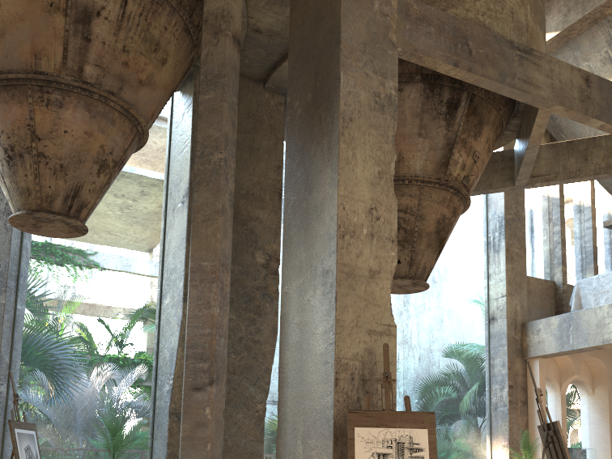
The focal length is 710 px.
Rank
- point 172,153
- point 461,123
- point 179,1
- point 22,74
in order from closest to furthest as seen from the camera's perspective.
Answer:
point 22,74 → point 179,1 → point 461,123 → point 172,153

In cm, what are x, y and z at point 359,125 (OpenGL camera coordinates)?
(48, 91, -660)

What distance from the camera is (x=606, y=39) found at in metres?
13.9

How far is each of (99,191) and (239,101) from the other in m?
2.85

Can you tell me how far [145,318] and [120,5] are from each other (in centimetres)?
4467

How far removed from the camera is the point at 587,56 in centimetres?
1433

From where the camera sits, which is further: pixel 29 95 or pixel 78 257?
pixel 78 257

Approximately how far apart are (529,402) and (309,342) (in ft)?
28.7

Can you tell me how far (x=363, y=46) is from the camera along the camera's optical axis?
6.86 m

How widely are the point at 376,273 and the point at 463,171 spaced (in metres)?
4.13

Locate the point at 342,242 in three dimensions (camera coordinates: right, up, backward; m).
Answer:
(0.31, -0.11, -6.16)

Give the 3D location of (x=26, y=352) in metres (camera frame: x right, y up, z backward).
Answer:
(-15.05, -6.59, -38.14)

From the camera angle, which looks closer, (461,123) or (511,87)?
(511,87)

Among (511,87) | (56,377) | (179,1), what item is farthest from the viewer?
(56,377)

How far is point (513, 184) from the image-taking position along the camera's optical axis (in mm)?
11822

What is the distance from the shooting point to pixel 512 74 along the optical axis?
29.8ft

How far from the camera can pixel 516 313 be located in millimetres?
13960

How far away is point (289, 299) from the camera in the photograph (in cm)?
678

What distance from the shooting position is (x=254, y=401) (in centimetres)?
939

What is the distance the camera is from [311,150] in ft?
22.7

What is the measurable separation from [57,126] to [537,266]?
192 ft

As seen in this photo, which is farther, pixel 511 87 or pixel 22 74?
pixel 511 87

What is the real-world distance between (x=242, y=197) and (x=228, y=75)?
2366 millimetres
